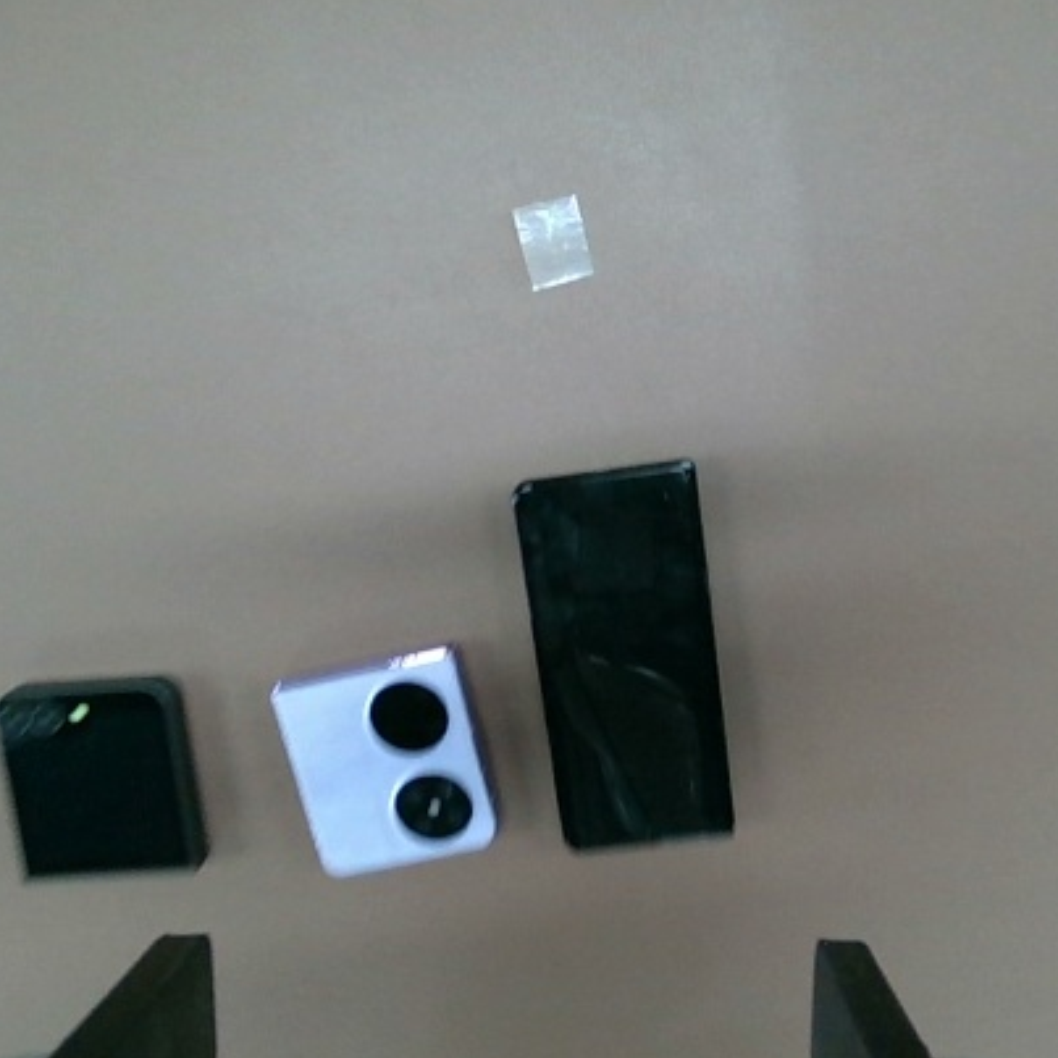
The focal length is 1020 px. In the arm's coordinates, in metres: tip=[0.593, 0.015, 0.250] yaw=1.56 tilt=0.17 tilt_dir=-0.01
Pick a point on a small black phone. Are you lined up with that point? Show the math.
Small black phone: at (610, 539)
Where the gripper would land: (553, 583)
Error right in the image: about 0.022 m
Error up in the image: about 0.016 m
Image right, in the arm's axes = (cos(yaw), sin(yaw)) = (cos(1.56), sin(1.56)) = (0.011, 1.000)
Image up, in the arm's axes = (-sin(yaw), cos(yaw)) = (-1.000, 0.011)
Move = error right * image right + error up * image up = 0.022 * (0.011, 1.000) + 0.016 * (-1.000, 0.011) = (-0.016, 0.022) m
Target = tip + move = (0.593, 0.015) + (-0.016, 0.022) = (0.577, 0.037) m
Distance to move = sqrt((-0.016)^2 + 0.022^2) = 0.027 m
Lined up (within 0.02 m)? 0.027 >= 0.02, so no
